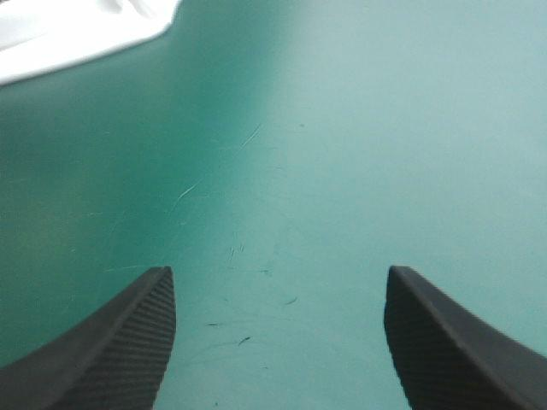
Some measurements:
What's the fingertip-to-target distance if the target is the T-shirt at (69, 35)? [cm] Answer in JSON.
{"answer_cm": 37.3}
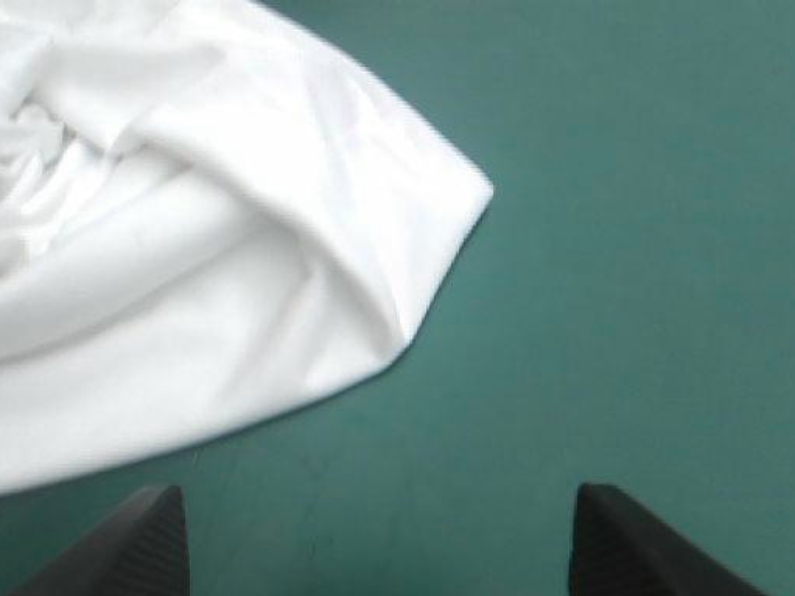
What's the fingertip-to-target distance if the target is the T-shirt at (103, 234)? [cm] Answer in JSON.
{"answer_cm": 17.6}
